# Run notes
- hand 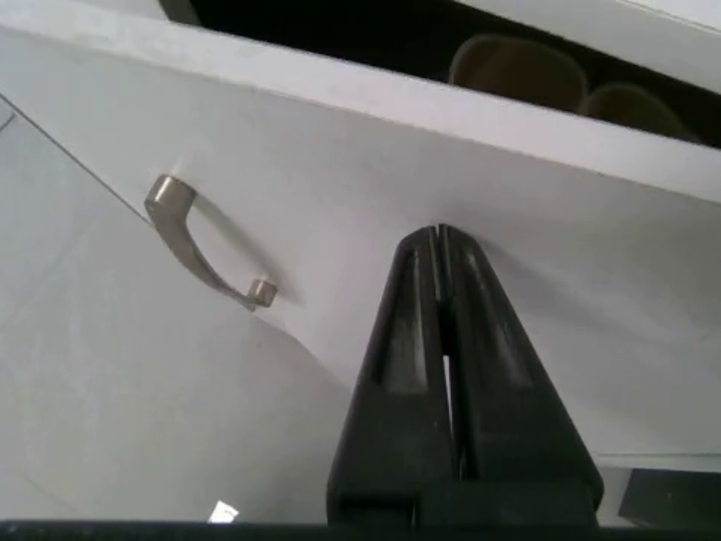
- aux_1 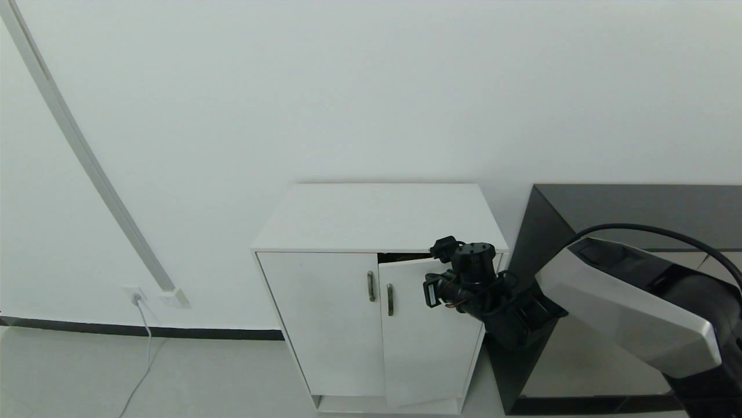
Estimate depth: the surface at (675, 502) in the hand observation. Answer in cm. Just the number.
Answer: 69.9
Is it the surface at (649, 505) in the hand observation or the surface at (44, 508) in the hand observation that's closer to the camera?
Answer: surface at (649, 505) in the hand observation
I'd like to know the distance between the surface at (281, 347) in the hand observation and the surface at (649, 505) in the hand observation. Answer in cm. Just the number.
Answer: 71.1
